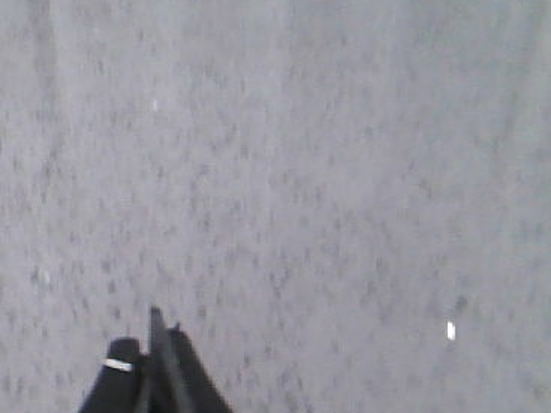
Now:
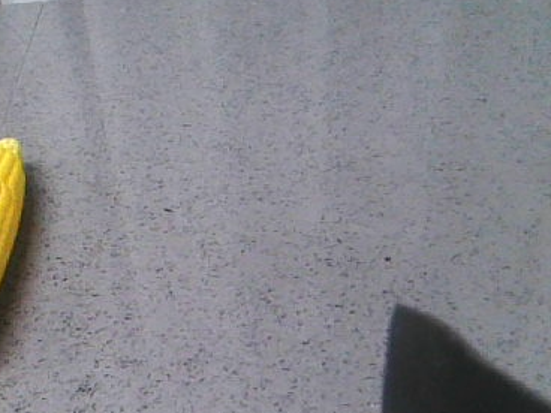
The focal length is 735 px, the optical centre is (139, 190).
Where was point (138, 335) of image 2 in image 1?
[58, 96]
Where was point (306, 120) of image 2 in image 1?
out of view
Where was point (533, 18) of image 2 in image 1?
out of view
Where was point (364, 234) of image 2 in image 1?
[320, 23]
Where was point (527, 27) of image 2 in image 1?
out of view
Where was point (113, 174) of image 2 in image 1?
out of view
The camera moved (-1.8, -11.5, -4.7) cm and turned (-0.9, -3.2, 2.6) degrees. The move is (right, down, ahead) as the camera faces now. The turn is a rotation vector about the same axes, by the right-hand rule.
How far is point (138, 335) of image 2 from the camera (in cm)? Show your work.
Same point in image 1: (58, 96)
Lens distortion: small
Without the rotation = (58, 96) rotated by (0.9, 3.2, -2.6) degrees = (95, 88)
Disparity in y = 88 - 335 = -247 px
Pixels from centre = 88 - 190 = -102 px
Depth = (focal length * move down - pixels from centre * move ahead) / disparity = (735 * (-11.5) - (-102) * (-4.7)) / (-247) = (-8452.5 - 479.4) / (-247) = -8931.9 / (-247) = 36.2 cm
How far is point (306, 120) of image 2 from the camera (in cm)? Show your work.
Same point in image 1: out of view, so can't triangulate
Estimated depth ≈ 49.8 cm
